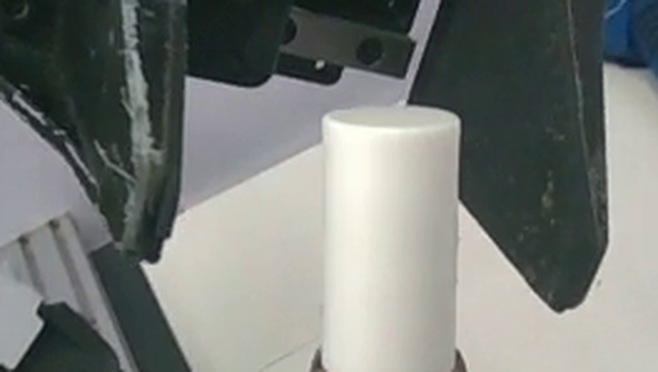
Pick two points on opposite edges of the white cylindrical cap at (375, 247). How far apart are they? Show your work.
Real size ≈ 1.5 cm
Edges: (326, 247), (458, 249)
Size in the image = √((458 - 326)² + (249 - 247)²) = 132 px
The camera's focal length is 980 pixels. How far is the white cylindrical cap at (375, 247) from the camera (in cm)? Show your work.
Depth = focal length · real size / size in the image = 980 · 1.5 / 132 = 11.1 cm
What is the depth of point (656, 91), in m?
0.787
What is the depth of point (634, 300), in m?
0.649
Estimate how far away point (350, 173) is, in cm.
10.5
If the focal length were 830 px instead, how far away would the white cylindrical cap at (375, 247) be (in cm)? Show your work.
Depth = focal length · real size / size in the image = 830 · 1.5 / 132 = 9.4 cm
